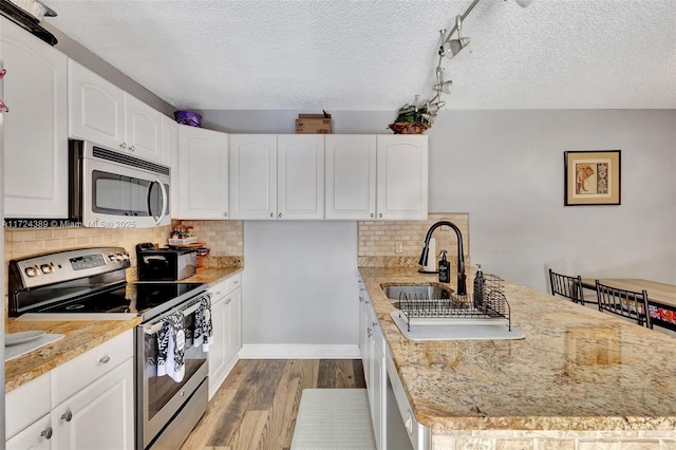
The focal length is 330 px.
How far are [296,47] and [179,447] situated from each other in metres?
2.59

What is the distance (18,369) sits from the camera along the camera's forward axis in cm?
107

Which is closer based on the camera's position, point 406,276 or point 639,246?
point 406,276

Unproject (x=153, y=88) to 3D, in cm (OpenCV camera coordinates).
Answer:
(-156, -116, 282)

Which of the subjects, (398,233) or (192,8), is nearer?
(192,8)

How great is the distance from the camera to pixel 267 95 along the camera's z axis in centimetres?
299

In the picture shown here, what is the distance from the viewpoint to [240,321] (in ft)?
10.8

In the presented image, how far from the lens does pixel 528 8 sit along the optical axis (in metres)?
1.79

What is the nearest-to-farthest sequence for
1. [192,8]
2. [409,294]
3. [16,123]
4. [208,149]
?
[16,123]
[192,8]
[409,294]
[208,149]

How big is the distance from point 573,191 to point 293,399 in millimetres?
3297

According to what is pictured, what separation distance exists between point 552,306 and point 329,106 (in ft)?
8.24

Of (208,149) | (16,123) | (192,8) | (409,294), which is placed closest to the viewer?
(16,123)

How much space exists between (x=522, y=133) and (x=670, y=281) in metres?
2.10

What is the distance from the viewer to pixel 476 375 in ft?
3.11

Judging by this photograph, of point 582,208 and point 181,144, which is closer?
point 181,144

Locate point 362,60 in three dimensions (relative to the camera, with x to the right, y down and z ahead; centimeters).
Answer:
(17, -115, 235)

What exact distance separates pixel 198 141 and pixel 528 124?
10.5 feet

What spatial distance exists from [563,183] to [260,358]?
3527 mm

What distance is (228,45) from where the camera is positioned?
2137 millimetres

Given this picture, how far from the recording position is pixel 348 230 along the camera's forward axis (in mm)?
3363

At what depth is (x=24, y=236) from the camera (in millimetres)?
1726

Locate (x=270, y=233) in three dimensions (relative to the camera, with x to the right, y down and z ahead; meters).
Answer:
(-0.68, 0.09, 3.38)

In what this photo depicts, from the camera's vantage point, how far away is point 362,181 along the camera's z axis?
120 inches
